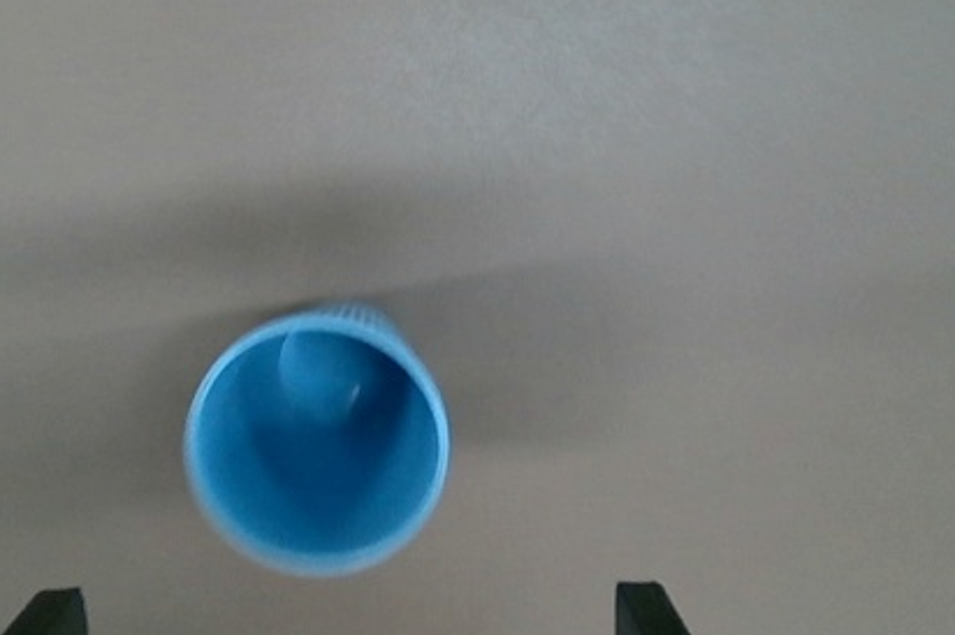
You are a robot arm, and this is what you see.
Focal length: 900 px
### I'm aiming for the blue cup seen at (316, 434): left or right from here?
left

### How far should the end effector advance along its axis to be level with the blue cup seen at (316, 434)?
roughly 8.5 inches

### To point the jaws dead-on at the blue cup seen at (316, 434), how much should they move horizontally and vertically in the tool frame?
left by 1.1 inches and down by 1.3 inches

